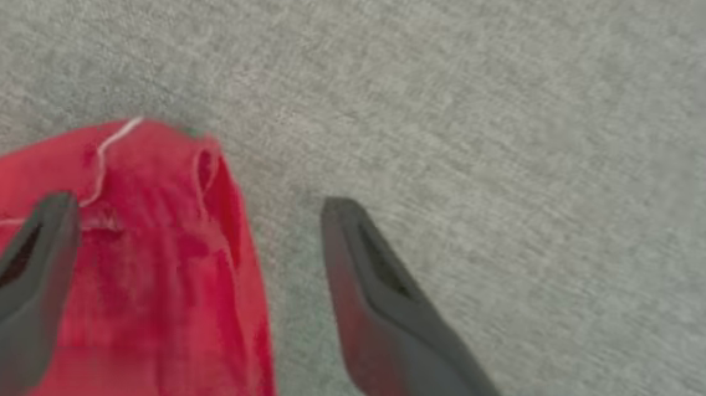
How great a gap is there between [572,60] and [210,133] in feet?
0.253

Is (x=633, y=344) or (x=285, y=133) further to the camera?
(x=633, y=344)

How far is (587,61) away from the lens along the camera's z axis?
0.472ft

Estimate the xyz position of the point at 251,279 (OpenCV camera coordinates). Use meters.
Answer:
(-0.020, 0.017, 0.123)

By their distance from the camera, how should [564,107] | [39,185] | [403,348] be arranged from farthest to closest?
[564,107]
[39,185]
[403,348]

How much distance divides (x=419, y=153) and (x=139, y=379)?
73mm

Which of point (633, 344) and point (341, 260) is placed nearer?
point (341, 260)

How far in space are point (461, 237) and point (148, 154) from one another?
6.7 cm

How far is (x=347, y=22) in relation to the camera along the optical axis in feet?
0.417

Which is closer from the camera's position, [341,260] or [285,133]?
[341,260]

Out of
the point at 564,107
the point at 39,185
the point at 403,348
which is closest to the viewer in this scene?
the point at 403,348

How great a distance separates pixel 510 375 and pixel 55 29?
0.384ft

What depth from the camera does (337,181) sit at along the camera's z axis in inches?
5.05

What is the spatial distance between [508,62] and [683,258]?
0.184 ft

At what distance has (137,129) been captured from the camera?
11.1cm

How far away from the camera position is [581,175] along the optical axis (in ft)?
0.473

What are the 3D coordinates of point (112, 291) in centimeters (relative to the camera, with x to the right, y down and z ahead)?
(-4.7, 1.9, 11.6)

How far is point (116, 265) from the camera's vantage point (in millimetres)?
115

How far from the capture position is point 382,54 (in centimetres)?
13.0

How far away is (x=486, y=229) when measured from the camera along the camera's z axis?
5.45 inches

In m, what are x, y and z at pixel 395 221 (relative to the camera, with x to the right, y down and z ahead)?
(0.008, 0.005, 0.132)

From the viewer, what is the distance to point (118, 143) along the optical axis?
0.109m
